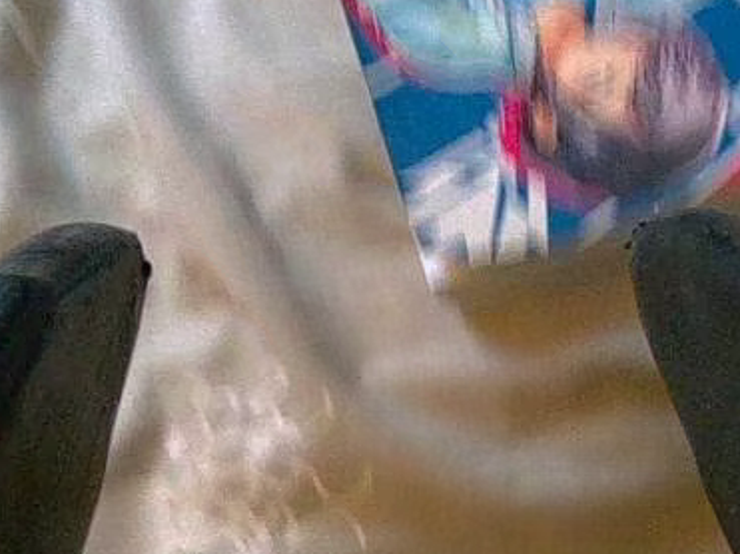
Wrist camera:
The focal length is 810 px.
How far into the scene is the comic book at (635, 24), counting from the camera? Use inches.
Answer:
Approximately 7.1 in.
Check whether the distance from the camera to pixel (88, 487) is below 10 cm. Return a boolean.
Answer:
True
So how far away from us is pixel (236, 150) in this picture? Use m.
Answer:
The depth is 0.212 m.
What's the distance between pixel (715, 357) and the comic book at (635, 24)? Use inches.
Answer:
4.8 in
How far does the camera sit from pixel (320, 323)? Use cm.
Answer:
17.8 cm, roughly.
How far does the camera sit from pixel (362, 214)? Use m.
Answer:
About 0.188 m.
